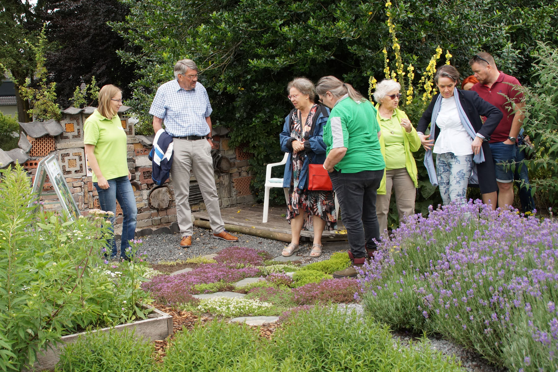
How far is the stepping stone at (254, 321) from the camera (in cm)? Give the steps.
Edge pixels: (230, 320), (278, 320)
Physical span ≈ 33.5 cm
Span in the image = 278 - 230 = 48 px
Focal length ≈ 490 px
Distance = focal length · physical span / span in the image = 490 · 33.5 / 48 = 342.0 cm
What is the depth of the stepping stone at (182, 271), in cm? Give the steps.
Edge pixels: (170, 274), (192, 268)
Physical span ≈ 24.7 cm
Span in the image = √((192 - 170)² + (274 - 268)²) = 23 px
Distance = focal length · physical span / span in the image = 490 · 24.7 / 23 = 526.2 cm
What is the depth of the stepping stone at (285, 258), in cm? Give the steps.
Edge pixels: (273, 259), (302, 258)
Physical span ≈ 35.7 cm
Span in the image = √((302 - 273)² + (259 - 258)²) = 29 px
Distance = focal length · physical span / span in the image = 490 · 35.7 / 29 = 603.2 cm
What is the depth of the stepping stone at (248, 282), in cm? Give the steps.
Edge pixels: (234, 285), (262, 277)
Physical span ≈ 28.7 cm
Span in the image = √((262 - 234)² + (285 - 277)²) = 29 px
Distance = focal length · physical span / span in the image = 490 · 28.7 / 29 = 484.9 cm
